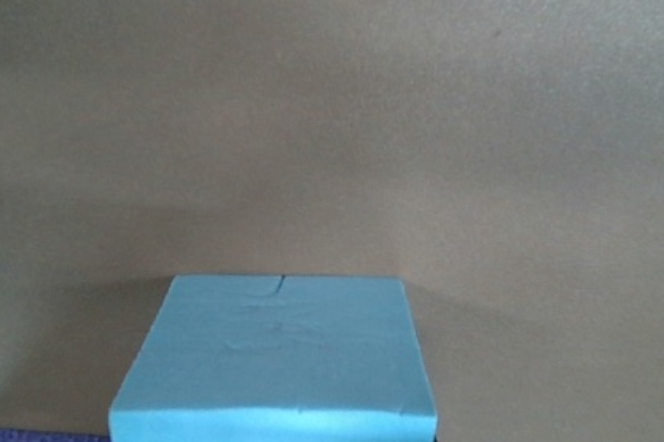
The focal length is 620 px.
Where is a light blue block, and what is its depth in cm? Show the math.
Position in the image: (274, 410)
Endpoints: (110, 431), (433, 431)
Apparent size = 433 - 110 = 323 px
Actual size ~ 6.2 cm
Depth = focal length * actual size / apparent size = 620 * 6.2 / 323 = 11.9 cm
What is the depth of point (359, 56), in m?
0.146
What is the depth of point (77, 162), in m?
0.153
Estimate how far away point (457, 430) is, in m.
0.183
